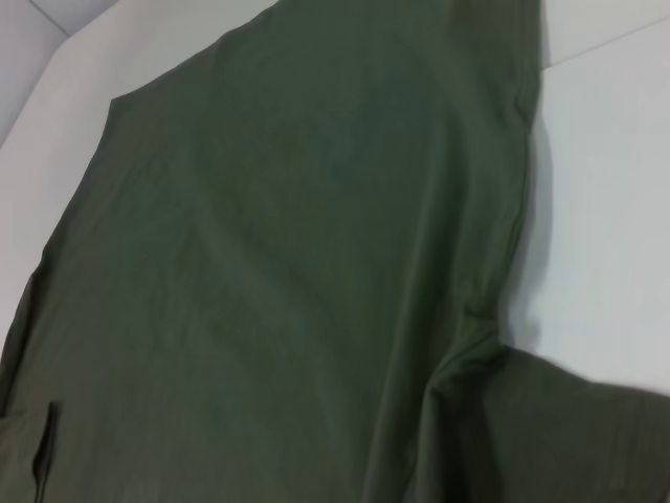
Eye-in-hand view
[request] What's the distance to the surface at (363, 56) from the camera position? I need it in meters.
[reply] 0.492 m.
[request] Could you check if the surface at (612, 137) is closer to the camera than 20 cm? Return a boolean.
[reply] False
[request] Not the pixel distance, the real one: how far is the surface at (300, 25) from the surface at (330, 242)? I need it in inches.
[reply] 11.3 in.
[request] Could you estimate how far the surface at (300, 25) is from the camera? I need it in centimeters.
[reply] 59.2 cm.
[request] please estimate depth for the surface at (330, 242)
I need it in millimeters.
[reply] 393 mm.
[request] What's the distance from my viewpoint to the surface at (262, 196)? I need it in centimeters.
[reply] 46.9 cm.
